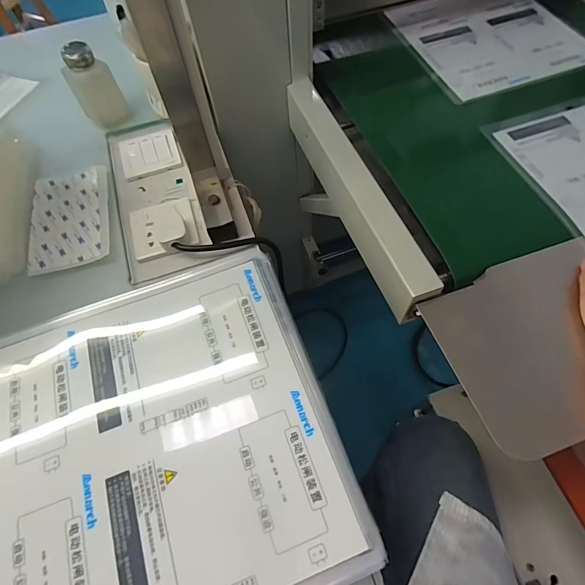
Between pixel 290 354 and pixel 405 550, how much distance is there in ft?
1.001

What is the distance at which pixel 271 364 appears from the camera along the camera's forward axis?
0.339 meters

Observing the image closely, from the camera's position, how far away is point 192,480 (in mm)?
298

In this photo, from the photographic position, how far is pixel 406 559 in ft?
1.421

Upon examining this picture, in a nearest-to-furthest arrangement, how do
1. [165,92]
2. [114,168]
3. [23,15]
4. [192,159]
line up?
[165,92] < [192,159] < [114,168] < [23,15]

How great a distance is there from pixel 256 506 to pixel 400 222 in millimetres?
341

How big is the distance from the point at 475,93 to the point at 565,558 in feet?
2.377

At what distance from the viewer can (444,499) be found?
1.490ft

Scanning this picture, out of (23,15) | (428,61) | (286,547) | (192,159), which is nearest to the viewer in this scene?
(286,547)

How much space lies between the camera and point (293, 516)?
0.282 metres

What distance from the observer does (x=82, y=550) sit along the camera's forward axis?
281 mm

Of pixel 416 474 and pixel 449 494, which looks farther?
pixel 416 474

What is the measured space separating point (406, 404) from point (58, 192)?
30.17 inches

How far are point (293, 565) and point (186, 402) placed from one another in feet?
0.492

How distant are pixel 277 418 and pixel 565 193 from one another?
0.470m

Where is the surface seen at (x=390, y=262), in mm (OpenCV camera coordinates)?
(113, -35, 431)

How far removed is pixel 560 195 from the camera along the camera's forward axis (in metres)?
0.485

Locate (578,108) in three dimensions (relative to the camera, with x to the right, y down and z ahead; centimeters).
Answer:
(43.3, -27.8, 56.4)

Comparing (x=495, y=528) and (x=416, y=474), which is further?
(x=416, y=474)

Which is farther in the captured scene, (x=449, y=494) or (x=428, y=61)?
(x=428, y=61)

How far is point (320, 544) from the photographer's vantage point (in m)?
0.274

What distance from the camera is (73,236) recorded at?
502 millimetres

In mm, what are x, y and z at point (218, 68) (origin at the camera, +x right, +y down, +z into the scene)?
(-151, -454, 754)
